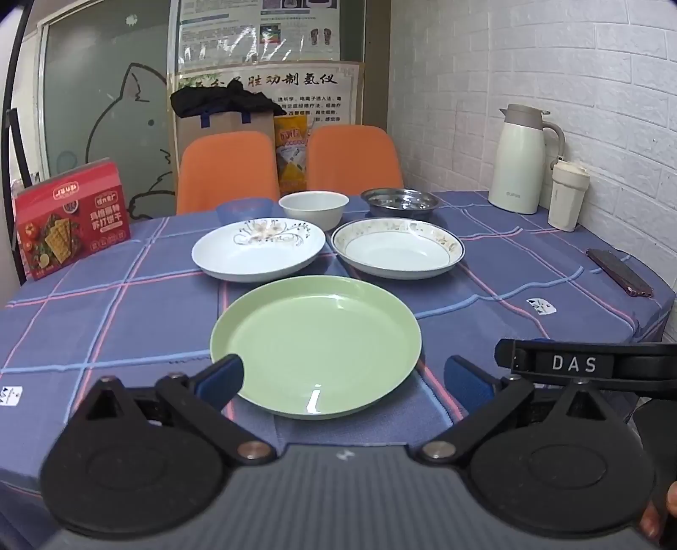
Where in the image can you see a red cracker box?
(72,220)

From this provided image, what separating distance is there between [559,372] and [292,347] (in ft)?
0.69

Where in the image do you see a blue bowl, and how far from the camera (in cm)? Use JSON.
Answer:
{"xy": [244, 208], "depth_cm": 49.4}

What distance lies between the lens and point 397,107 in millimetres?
1351

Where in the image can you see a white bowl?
(313,207)

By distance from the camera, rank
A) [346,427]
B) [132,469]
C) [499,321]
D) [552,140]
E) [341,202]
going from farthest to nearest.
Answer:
[552,140] > [341,202] > [499,321] > [346,427] > [132,469]

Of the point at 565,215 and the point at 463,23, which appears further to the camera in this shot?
the point at 463,23

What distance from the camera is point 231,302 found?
0.33 meters

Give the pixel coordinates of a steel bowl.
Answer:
(400,202)

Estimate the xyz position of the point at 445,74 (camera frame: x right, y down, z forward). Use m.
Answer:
(0.357, -0.761, 0.940)

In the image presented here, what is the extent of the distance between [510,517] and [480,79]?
1087 mm

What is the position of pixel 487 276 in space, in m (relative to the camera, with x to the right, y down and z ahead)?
(0.183, -0.006, 0.388)

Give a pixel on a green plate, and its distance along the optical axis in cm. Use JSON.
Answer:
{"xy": [315, 345], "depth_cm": 27.4}

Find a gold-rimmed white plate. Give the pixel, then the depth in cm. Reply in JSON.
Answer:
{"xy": [398, 248], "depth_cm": 45.0}

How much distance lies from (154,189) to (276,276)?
4.712 ft

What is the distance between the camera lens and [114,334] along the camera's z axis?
265mm

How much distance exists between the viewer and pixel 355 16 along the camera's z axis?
114.6 cm

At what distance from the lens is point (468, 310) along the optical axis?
319 mm

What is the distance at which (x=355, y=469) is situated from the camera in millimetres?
54

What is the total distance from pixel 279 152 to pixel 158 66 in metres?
0.80

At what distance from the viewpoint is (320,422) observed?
0.671 ft

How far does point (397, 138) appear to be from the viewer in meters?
1.41

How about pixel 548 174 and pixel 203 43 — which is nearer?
pixel 548 174
